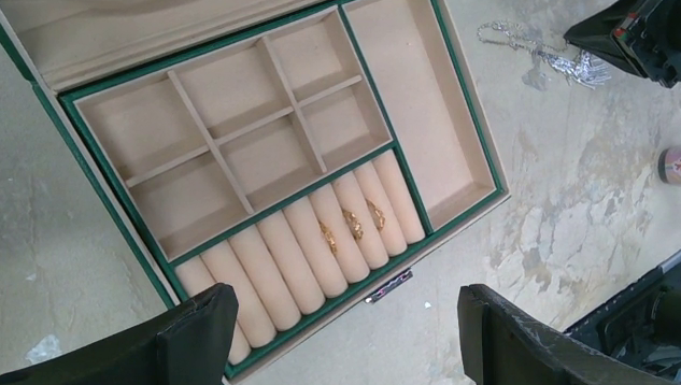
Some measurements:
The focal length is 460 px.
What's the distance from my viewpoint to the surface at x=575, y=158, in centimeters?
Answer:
44.1 centimetres.
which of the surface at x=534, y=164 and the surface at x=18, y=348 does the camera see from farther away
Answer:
The surface at x=534, y=164.
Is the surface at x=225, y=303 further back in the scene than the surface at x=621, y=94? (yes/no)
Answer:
No.
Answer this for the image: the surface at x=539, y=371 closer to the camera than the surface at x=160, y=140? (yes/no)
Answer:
Yes.
